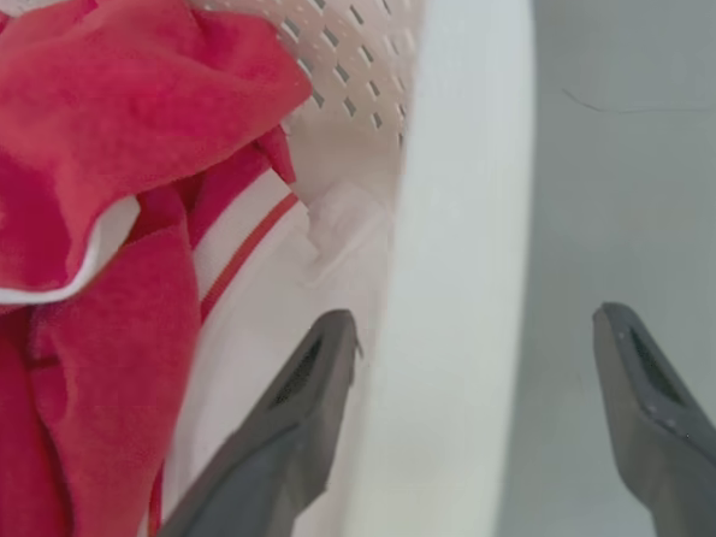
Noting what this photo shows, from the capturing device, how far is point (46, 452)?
0.538 feet

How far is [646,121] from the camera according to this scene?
217mm

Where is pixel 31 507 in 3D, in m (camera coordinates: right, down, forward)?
(-0.081, 0.060, 0.162)

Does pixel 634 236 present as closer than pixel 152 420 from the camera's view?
No

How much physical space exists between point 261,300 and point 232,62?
0.068 meters

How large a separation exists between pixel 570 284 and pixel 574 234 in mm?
20

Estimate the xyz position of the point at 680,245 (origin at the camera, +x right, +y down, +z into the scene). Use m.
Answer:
(0.120, -0.009, 0.205)

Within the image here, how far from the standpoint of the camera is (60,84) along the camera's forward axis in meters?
0.145

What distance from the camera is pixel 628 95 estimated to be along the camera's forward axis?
8.67 inches

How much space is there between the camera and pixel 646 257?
0.207m

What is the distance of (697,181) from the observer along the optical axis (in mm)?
208

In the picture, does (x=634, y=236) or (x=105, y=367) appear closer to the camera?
(x=105, y=367)

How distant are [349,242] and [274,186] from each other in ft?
0.098

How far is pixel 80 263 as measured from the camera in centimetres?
14.0

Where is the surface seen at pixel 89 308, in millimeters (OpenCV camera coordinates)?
(-63, 10, 155)

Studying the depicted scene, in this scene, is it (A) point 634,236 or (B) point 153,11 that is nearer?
(B) point 153,11

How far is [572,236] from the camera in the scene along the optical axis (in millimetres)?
214

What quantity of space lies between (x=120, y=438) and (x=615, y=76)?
0.210 metres

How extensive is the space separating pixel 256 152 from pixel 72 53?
60 mm

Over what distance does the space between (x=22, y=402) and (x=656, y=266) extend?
0.200 meters

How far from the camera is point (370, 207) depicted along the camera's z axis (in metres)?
0.205
